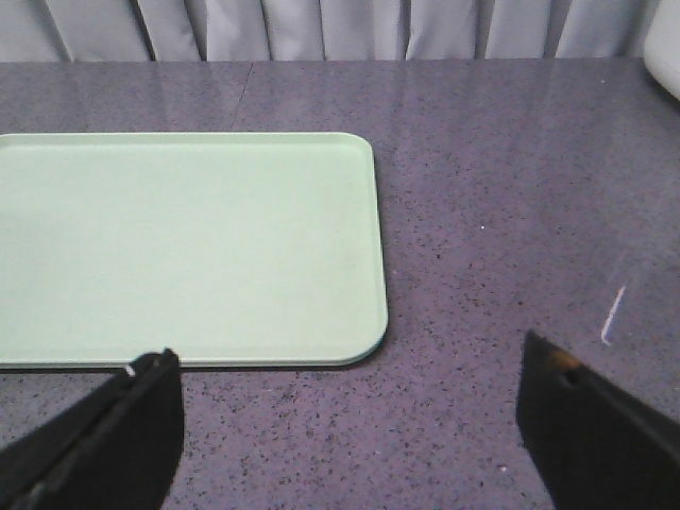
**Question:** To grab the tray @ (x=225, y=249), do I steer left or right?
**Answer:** Left.

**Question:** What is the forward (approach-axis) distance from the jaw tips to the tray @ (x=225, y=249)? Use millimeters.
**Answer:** Roughly 271 millimeters.

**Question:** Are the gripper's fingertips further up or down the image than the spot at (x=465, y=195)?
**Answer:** Down.

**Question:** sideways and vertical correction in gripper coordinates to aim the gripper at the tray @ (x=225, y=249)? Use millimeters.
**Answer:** Left 89 millimeters and down 73 millimeters.

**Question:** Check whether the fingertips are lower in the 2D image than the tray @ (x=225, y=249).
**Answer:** Yes.

